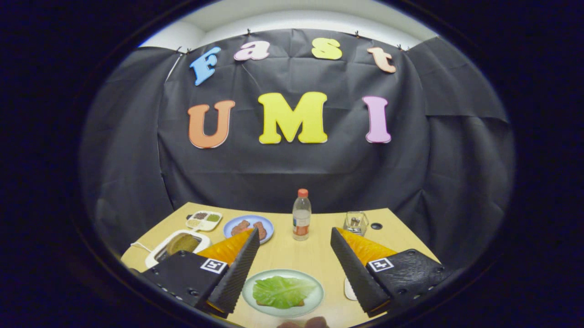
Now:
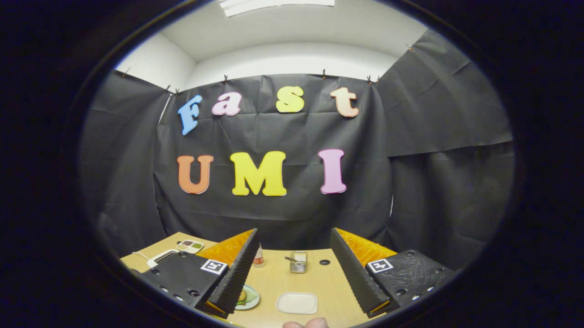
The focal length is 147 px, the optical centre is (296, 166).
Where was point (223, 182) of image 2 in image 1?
[247, 130]
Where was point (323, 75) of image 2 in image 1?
[356, 35]
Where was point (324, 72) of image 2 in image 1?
[357, 33]
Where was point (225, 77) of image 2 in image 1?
[248, 31]
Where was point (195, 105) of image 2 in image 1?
[212, 55]
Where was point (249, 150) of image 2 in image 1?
[283, 90]
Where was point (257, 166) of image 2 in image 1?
[292, 108]
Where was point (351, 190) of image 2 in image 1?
[392, 143]
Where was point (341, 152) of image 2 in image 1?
[385, 101]
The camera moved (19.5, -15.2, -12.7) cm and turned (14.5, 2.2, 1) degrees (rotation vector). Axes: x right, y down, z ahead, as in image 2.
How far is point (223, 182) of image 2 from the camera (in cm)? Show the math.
In image 1: (247, 130)
Lens distortion: too large to triangulate
Depth by eye: about 88.8 cm
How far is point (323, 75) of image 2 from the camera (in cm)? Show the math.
In image 1: (356, 35)
Lens distortion: too large to triangulate
Depth by eye: about 94.6 cm
